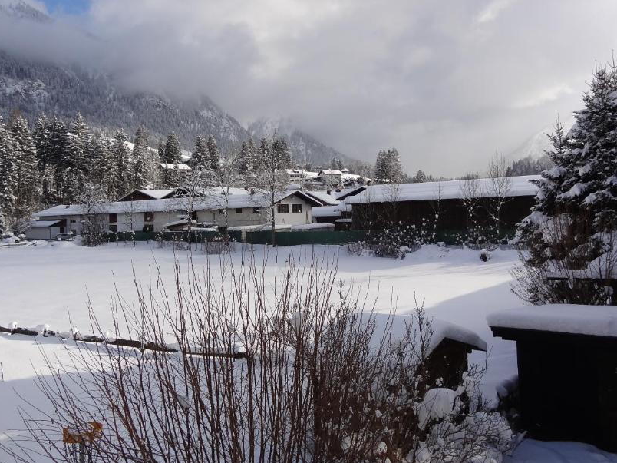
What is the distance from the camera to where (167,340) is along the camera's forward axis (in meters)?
10.7

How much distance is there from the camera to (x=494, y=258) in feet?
88.9

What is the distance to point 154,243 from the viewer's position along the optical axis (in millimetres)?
43727

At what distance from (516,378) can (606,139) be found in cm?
659

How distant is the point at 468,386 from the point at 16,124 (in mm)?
80649

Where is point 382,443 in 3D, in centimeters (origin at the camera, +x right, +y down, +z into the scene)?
(62, 175, 371)

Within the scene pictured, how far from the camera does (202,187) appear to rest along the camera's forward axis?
5063cm

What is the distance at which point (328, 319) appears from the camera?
149 inches

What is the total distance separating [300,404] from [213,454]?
62cm

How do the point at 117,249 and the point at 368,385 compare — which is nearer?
the point at 368,385

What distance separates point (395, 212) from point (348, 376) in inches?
1204

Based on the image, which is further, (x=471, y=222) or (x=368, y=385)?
(x=471, y=222)

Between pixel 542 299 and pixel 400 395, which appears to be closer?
pixel 400 395

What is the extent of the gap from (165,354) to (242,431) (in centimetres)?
74

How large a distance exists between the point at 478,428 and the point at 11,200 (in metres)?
67.9

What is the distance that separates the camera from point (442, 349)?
5957 millimetres

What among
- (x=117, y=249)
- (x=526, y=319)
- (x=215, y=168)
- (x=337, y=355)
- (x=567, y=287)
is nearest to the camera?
(x=337, y=355)

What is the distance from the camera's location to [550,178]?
11896 mm

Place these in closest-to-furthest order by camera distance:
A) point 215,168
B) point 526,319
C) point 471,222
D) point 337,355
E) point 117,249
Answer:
1. point 337,355
2. point 526,319
3. point 471,222
4. point 117,249
5. point 215,168

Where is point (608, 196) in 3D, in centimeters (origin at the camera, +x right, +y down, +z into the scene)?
(706, -82, 1011)

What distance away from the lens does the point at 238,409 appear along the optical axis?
9.87 feet

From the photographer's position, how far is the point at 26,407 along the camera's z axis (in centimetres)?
669

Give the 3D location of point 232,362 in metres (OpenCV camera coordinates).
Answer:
(-0.51, 0.87, 2.96)
